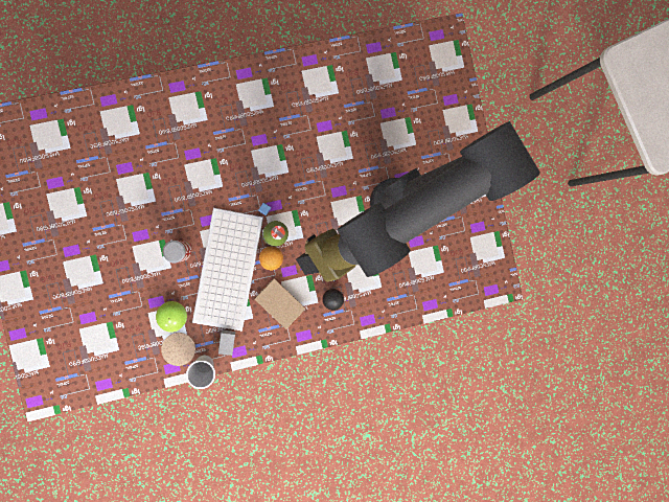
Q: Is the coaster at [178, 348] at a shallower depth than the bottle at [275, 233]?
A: no
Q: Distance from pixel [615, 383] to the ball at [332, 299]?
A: 1.52m
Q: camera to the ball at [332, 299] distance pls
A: 1.37m
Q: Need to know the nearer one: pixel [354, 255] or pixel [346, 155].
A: pixel [354, 255]
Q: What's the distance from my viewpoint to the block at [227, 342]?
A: 1.34m
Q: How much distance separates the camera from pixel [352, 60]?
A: 1.43m
